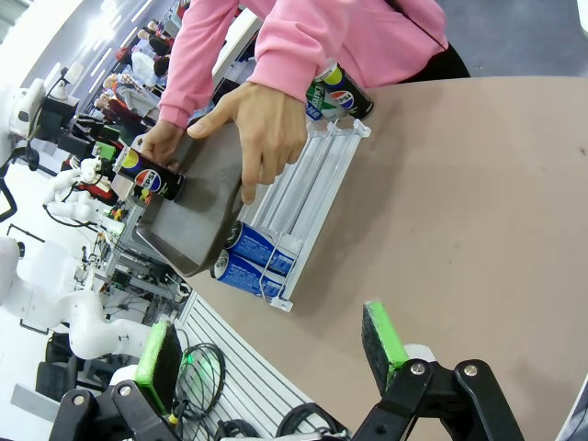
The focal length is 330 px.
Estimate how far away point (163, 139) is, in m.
0.686
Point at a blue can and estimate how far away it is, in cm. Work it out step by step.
Location: (235, 271)
Edges: (242, 288), (254, 263)
Apparent size = √((254 − 242)² + (288 − 263)²) = 28 px
Physical size ≈ 4.7 cm
Depth = focal length × physical size / apparent size = 330 × 4.7 / 28 = 55.4 cm
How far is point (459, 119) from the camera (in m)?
0.483
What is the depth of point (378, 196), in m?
0.546
